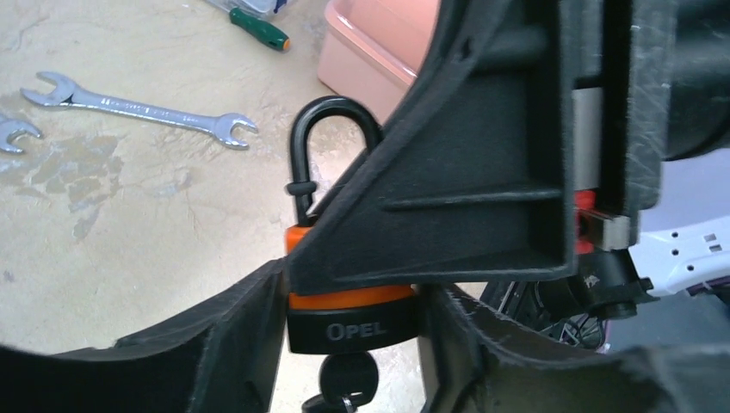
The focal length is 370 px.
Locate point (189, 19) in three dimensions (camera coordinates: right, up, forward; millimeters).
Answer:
(-243, 256, 492)

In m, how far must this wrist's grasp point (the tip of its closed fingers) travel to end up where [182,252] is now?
0.283

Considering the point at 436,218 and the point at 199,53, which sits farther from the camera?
the point at 199,53

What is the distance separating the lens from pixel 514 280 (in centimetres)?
10.4

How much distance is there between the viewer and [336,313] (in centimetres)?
12.1

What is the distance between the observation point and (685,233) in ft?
1.223

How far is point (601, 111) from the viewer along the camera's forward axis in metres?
0.096

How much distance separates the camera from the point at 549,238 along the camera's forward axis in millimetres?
104

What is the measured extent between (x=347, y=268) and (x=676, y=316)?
749 millimetres

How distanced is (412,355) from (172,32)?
50.1 cm

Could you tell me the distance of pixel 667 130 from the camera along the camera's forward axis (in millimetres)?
105

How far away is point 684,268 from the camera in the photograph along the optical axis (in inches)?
14.28

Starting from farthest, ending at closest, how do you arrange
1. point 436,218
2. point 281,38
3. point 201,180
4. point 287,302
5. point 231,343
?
point 281,38
point 201,180
point 287,302
point 436,218
point 231,343

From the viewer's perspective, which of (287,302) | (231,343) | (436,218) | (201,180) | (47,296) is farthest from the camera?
(201,180)

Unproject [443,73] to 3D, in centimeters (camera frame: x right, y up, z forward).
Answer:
(2.0, 3.7, 10.0)

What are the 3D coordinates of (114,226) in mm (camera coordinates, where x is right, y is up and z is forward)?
(-246, -16, 352)

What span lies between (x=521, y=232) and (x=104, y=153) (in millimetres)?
420

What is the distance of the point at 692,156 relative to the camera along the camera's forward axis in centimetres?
11.8

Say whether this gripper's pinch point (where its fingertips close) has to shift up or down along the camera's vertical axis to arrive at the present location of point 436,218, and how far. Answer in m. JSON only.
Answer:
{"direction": "up", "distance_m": 0.022}

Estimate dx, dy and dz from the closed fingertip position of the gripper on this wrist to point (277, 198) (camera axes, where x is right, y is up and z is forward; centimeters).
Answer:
(-10.1, 3.8, 28.4)

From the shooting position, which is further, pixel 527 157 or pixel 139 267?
pixel 139 267

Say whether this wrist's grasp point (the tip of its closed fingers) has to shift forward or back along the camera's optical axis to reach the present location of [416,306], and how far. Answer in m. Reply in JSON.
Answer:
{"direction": "back", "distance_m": 0.019}

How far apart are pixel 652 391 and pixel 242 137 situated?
465 mm

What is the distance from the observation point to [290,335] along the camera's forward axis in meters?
0.123

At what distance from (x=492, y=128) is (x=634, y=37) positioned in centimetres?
3.7

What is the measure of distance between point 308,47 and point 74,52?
288 mm

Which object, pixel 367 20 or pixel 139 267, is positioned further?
pixel 367 20
